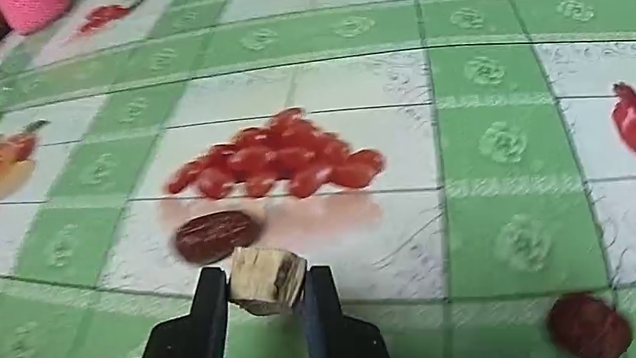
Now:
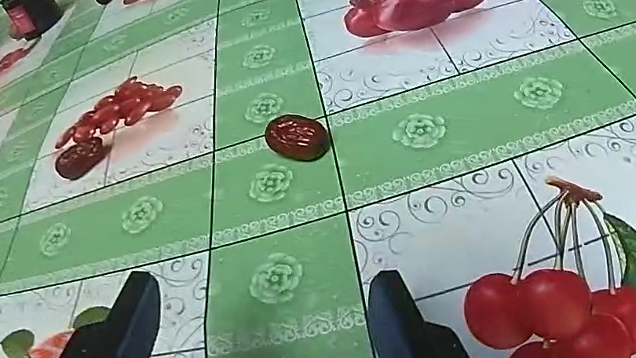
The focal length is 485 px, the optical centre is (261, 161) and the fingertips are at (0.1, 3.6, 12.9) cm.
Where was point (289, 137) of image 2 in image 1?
[584, 323]
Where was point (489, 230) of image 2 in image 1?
out of view
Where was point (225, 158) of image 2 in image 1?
[468, 321]
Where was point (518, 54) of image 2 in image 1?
out of view
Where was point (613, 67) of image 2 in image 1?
out of view
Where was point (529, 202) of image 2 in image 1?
out of view
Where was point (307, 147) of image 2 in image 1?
[603, 345]
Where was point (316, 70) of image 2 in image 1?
[591, 198]
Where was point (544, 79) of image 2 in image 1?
out of view
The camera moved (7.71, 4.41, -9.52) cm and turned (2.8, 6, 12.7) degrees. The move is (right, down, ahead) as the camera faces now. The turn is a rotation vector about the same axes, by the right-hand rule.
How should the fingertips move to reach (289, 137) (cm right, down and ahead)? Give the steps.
In image 1: (584, 323)
Lens distortion: too large to triangulate
Estimated depth ≈ 20.8 cm
Right of the camera = (x - centre x) * depth / focal length = (289 - 261) * 20.8 / 485 = 1.2 cm
Down from the camera = (y - centre y) * depth / focal length = (137 - 161) * 20.8 / 485 = -1.0 cm
Offset = (right, down, depth) - fingertips = (1.2, -1.0, 20.8) - (0.1, 3.6, 12.9) = (1.1, -4.6, 7.9) cm
Would the fingertips close on that exact spot? no
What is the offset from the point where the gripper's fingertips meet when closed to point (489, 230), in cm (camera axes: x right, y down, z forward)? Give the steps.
In image 1: out of view, so can't triangulate
Estimated depth ≈ 15.2 cm
Right of the camera ≈ 7.8 cm
Down from the camera ≈ 2.4 cm
Offset = (right, down, depth) - fingertips = (7.8, 2.4, 15.2) - (0.1, 3.6, 12.9) = (7.7, -1.2, 2.3) cm
Would the fingertips close on that exact spot? no
